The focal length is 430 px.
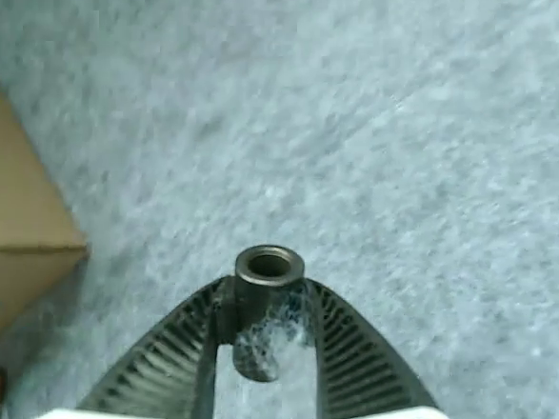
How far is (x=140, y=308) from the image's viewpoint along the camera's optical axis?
19.4cm

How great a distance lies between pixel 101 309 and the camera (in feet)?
0.65

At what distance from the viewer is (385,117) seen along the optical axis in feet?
0.55

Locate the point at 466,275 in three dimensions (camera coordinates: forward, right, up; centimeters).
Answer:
(15.7, 6.9, -2.4)

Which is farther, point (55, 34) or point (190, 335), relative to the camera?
point (55, 34)

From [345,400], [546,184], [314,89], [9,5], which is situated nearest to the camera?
[345,400]

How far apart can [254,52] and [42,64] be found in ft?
0.36

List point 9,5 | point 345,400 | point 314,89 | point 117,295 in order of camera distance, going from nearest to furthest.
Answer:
point 345,400
point 314,89
point 117,295
point 9,5

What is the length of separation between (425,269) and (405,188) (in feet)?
0.10

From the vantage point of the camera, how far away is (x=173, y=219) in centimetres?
19.2

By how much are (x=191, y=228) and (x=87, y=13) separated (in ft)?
0.39

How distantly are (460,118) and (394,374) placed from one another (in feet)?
0.36

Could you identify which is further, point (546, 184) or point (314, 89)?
point (314, 89)

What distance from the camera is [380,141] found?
16.8 cm

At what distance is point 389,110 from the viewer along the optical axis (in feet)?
0.55

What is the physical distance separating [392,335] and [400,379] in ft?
0.27

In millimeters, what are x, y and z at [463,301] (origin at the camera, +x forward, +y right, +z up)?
(157, 68, -34)

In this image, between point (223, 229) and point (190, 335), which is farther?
point (223, 229)

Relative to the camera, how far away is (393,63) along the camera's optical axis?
0.17 meters

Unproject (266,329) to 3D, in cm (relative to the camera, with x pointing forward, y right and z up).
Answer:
(11.0, -0.3, -3.1)

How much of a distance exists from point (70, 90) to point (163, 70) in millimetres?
50

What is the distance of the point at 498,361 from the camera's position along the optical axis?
15.2cm

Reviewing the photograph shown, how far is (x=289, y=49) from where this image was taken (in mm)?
181
